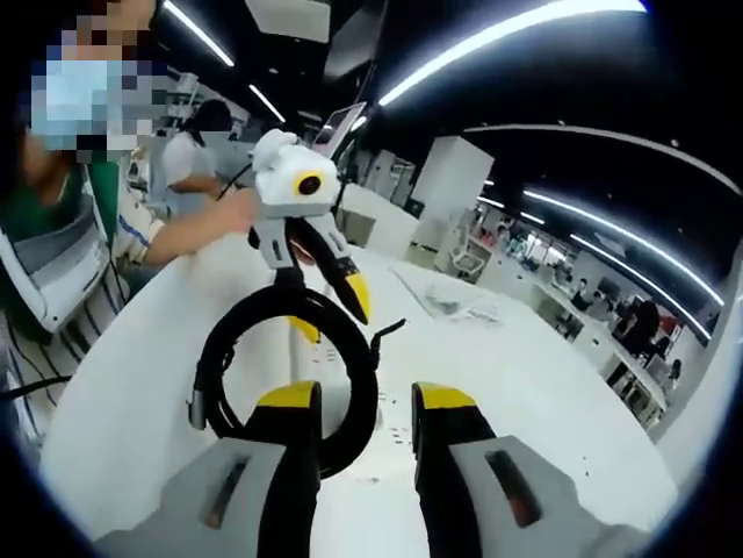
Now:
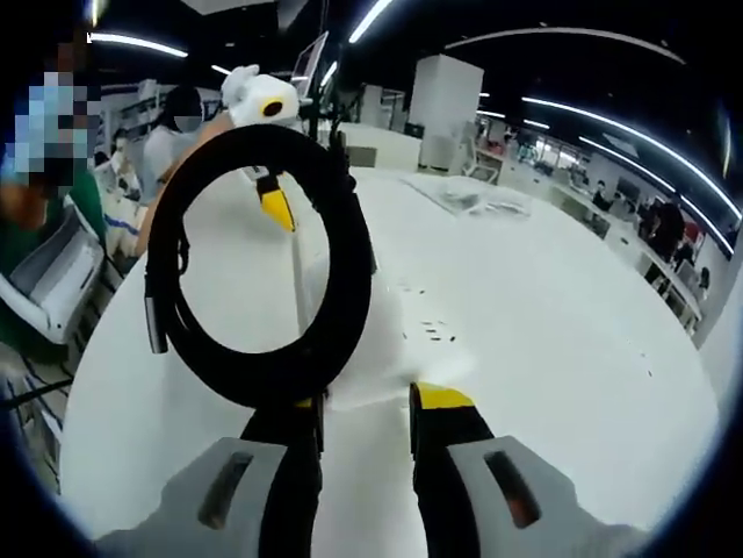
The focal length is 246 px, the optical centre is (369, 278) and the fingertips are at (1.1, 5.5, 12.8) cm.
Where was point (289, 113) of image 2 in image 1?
[325, 197]
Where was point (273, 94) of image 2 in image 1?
[310, 168]
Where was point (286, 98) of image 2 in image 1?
[324, 175]
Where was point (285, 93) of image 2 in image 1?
[323, 169]
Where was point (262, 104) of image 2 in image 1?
[298, 177]
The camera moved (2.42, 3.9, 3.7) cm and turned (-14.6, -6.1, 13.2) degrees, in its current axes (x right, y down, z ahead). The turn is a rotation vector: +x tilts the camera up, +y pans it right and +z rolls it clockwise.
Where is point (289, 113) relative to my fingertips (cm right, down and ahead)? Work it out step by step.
Match in image 1: (325, 197)
Lens distortion: too large to triangulate
Depth by eye ≈ 21.4 cm
Right of the camera ≈ -8.7 cm
Down from the camera ≈ -18.0 cm
From the fingertips = (right, down, depth) - fingertips = (-8.7, -18.0, 21.4) - (1.1, 5.5, 12.8) = (-9.8, -23.5, 8.6) cm
Between the fingers? no
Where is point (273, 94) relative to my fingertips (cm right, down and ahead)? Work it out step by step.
Match in image 1: (310, 168)
Lens distortion: too large to triangulate
Depth by eye ≈ 18.3 cm
Right of the camera ≈ -9.7 cm
Down from the camera ≈ -18.6 cm
From the fingertips = (right, down, depth) - fingertips = (-9.7, -18.6, 18.3) - (1.1, 5.5, 12.8) = (-10.8, -24.1, 5.5) cm
Between the fingers? no
